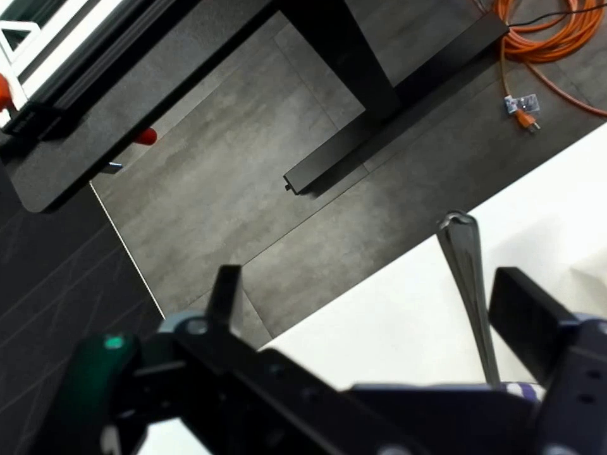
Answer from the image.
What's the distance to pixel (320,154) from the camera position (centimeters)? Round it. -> about 115 centimeters
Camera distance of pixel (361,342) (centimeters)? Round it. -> about 30 centimeters
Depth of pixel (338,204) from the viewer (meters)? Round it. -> about 1.21 meters
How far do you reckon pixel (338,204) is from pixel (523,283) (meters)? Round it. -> about 1.07 meters
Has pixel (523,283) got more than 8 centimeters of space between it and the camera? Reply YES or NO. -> YES
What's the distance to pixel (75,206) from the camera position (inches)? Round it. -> about 60 inches
